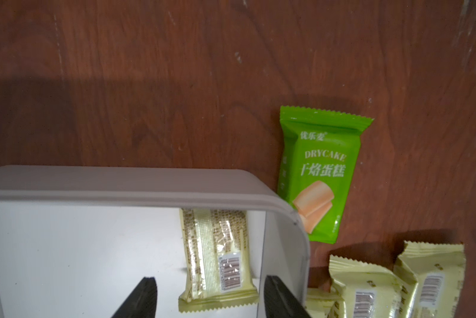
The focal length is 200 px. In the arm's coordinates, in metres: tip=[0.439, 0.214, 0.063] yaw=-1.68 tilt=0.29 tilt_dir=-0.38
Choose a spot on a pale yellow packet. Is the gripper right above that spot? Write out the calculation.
Pale yellow packet: at (214, 256)
Spot straight below the gripper: (211, 252)
Error right in the picture ~ 0.002 m
Error up in the picture ~ -0.004 m
Picture right, in the arm's axes = (cos(yaw), sin(yaw)) = (cos(-1.68), sin(-1.68)) = (-0.109, -0.994)
Picture up, in the arm's axes = (-sin(yaw), cos(yaw)) = (0.994, -0.109)
Move = error right * picture right + error up * picture up = 0.002 * (-0.109, -0.994) + (-0.004) * (0.994, -0.109) = (-0.004, -0.002) m
Goal = tip + move = (0.439, 0.214) + (-0.004, -0.002) = (0.435, 0.212) m
Distance to move = sqrt((-0.004)**2 + (-0.002)**2) = 0.004 m
Lined up (within 0.02 m)? 0.004 < 0.02, so yes
